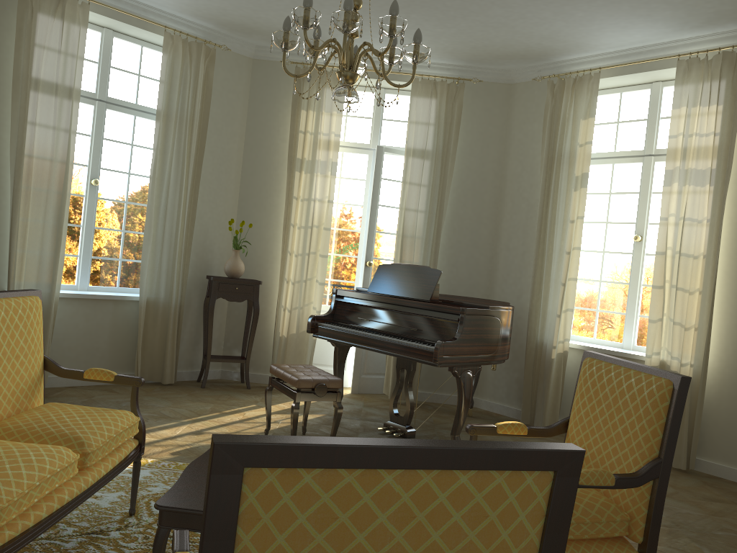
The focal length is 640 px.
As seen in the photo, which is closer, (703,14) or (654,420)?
(654,420)

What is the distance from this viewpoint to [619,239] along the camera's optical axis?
20.3ft

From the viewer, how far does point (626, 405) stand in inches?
104

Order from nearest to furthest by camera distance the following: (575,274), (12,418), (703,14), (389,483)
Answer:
(389,483)
(12,418)
(703,14)
(575,274)

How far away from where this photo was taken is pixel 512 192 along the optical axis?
6.73m

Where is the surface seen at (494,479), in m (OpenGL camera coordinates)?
(0.22, -0.36, -1.13)

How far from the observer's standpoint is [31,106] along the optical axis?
17.5 feet

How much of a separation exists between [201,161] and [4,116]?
5.71 feet

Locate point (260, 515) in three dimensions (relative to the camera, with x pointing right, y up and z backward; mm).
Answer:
(-172, -382, -1020)

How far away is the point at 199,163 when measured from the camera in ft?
21.0

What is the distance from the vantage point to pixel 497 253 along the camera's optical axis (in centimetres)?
682

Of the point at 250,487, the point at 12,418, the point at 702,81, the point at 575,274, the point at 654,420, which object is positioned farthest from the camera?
the point at 575,274

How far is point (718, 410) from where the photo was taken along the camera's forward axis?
5167 mm

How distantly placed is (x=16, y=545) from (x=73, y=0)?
16.1 ft

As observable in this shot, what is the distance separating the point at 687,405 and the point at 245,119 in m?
5.08

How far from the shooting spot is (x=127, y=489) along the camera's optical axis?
11.7ft

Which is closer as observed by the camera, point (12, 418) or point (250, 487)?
point (250, 487)

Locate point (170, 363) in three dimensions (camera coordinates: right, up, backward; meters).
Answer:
(-1.96, -0.87, -6.33)

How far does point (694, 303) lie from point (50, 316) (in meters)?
5.37

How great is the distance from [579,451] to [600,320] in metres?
5.46

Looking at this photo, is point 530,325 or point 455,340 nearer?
point 455,340

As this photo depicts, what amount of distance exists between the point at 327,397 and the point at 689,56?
4234mm

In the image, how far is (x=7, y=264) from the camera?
5.44 metres
